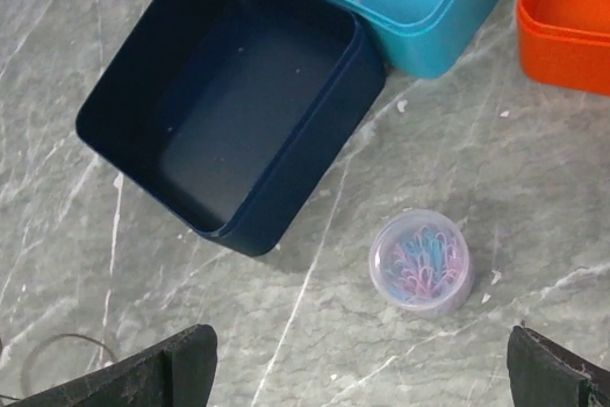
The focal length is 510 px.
**From the camera's viewpoint, is the gripper to the left of the navy tray at column 228, row 102?
[A] Yes [B] No**
B

**Does 700 mm of forward motion overshoot the navy tray at column 228, row 102, in terms of where the gripper's fingertips end up?
[A] Yes [B] No**
A

